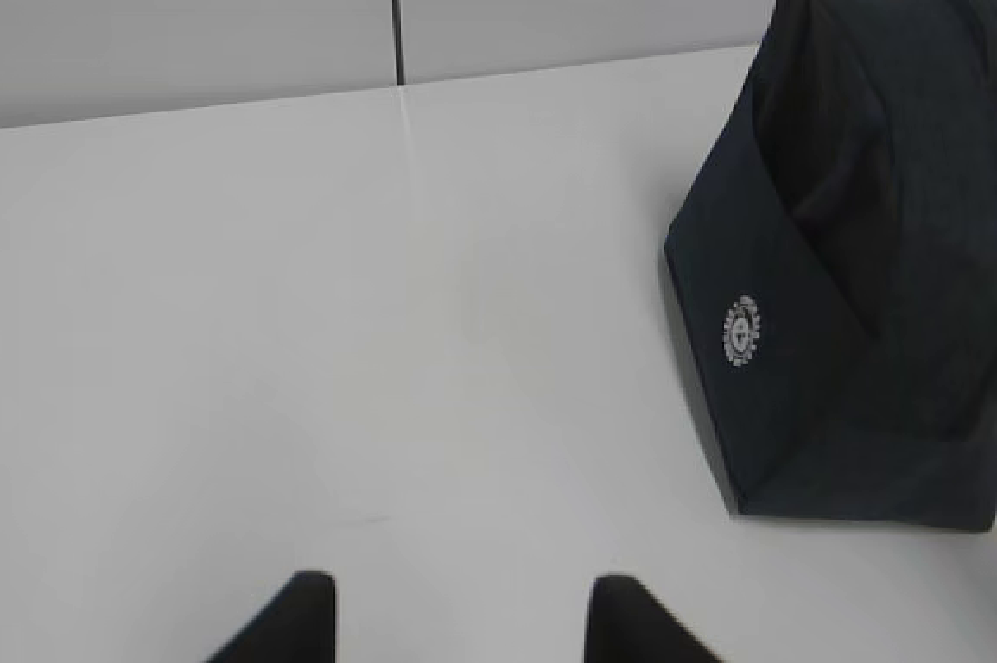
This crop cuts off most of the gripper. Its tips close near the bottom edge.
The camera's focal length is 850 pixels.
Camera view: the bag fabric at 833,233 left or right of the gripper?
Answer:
right
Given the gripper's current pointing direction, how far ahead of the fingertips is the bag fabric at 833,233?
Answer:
259 millimeters
